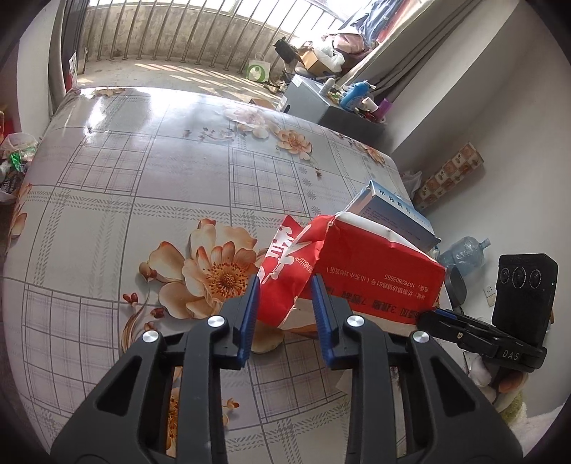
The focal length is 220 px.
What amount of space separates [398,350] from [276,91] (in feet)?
6.91

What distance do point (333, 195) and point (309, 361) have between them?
226mm

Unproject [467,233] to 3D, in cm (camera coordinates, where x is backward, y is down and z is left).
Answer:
(-131.3, 5.7, -143.9)

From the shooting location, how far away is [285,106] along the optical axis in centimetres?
111.7

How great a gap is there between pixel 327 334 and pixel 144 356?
0.06m

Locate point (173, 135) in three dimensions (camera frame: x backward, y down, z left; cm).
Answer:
(-23.3, -11.6, 14.4)

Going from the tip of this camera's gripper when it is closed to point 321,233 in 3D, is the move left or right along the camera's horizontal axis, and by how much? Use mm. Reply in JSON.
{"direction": "right", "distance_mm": 21}

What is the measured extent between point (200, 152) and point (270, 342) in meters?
0.22

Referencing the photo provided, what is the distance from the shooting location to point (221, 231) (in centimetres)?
19.8

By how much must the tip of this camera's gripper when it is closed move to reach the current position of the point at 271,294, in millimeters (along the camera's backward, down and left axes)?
(-4, 8, 10)

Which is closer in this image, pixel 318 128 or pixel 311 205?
pixel 311 205

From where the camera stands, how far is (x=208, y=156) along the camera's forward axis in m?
0.24

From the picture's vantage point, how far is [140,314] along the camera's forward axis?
12.5 cm

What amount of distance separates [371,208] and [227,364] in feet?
0.73

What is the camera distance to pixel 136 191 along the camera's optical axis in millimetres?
173

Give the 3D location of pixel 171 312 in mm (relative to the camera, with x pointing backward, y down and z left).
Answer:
(-138, 64, 86)

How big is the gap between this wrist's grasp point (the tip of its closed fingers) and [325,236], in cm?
3.7

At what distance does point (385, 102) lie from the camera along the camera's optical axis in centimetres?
106.8

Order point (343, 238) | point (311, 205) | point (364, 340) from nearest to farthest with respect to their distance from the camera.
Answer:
point (364, 340) < point (343, 238) < point (311, 205)

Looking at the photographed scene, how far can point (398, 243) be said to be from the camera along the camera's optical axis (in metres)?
0.14

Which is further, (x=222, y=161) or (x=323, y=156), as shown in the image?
(x=323, y=156)

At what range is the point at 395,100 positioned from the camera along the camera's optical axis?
4.018 feet

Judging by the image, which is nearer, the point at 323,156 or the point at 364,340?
the point at 364,340

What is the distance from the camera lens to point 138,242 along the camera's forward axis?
15.2cm

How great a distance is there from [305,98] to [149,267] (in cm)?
111.1

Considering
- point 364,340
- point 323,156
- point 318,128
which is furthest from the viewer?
point 318,128

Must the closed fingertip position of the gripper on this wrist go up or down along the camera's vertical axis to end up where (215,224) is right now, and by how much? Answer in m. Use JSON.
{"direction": "up", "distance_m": 0.037}
